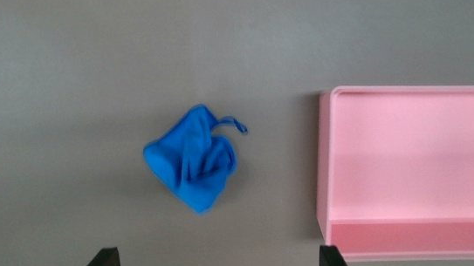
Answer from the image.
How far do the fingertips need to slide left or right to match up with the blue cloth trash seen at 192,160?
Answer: left: 59 mm
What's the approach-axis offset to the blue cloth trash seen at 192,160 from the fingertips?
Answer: 336 mm
